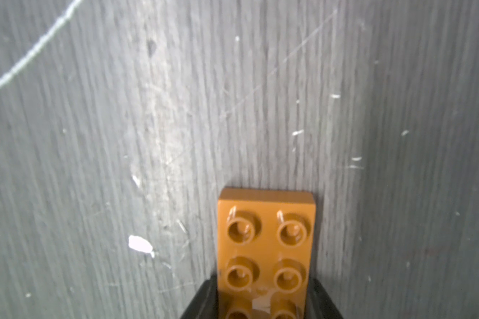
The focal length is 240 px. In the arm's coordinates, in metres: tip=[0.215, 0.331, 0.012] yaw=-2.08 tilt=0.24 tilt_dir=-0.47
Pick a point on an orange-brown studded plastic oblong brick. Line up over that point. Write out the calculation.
Orange-brown studded plastic oblong brick: at (265, 234)
Spot straight below the gripper: (271, 289)
Error right in the image ≈ -0.001 m
Error up in the image ≈ 0.029 m
Image right, in the arm's axes = (cos(yaw), sin(yaw)) = (cos(-2.08), sin(-2.08)) = (-0.487, -0.873)
Image up, in the arm's axes = (-sin(yaw), cos(yaw)) = (0.873, -0.487)
Move = error right × image right + error up × image up = -0.001 × (-0.487, -0.873) + 0.029 × (0.873, -0.487) = (0.026, -0.013) m
Target = tip + move = (0.215, 0.331) + (0.026, -0.013) = (0.241, 0.318) m
Distance to move = √(0.026² + (-0.013)²) = 0.029 m
Lined up before the move (within 0.02 m)? 0.029 ≥ 0.02, so no
